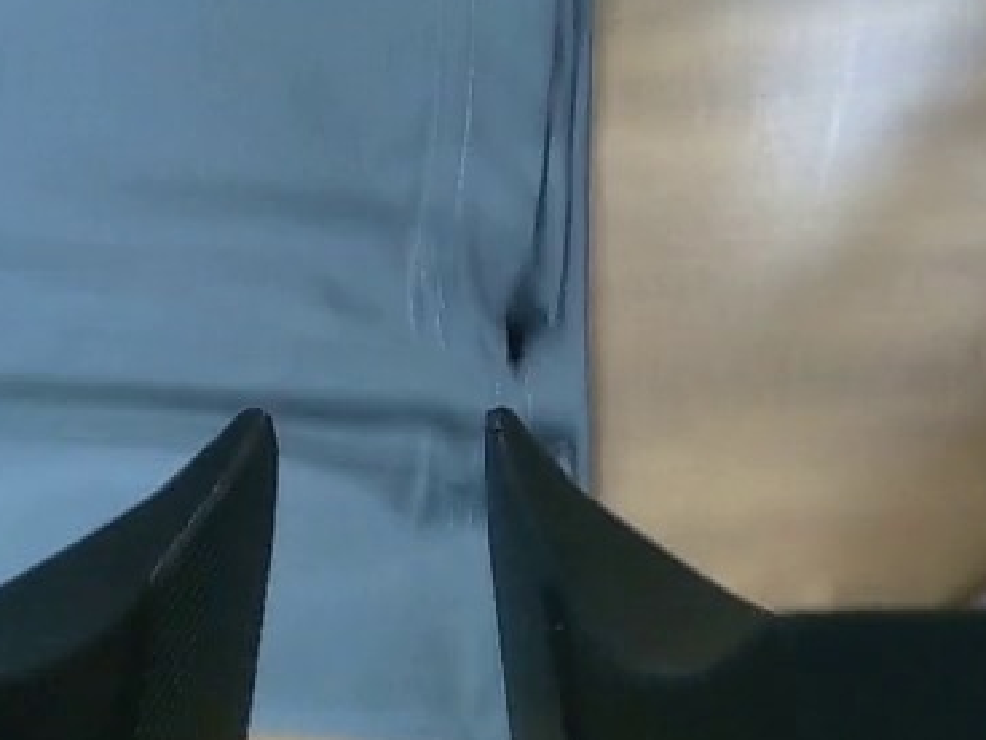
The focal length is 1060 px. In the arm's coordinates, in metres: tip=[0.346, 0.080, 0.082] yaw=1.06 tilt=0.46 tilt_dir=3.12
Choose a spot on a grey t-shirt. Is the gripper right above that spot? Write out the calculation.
Grey t-shirt: at (36, 127)
Where the gripper would land: (464, 235)
Offset right in the image ~ -0.091 m
Offset up in the image ~ 0.017 m
Image right, in the arm's axes = (cos(yaw), sin(yaw)) = (cos(1.06), sin(1.06)) = (0.489, 0.872)
Image up, in the arm's axes = (-sin(yaw), cos(yaw)) = (-0.872, 0.489)
Move = offset right * image right + offset up * image up = -0.091 * (0.489, 0.872) + 0.017 * (-0.872, 0.489) = (-0.059, -0.071) m
New position = tip + move = (0.346, 0.080) + (-0.059, -0.071) = (0.287, 0.009) m
Distance to move = sqrt((-0.059)**2 + (-0.071)**2) = 0.092 m
Lined up (within 0.02 m)? 0.092 >= 0.02, so no
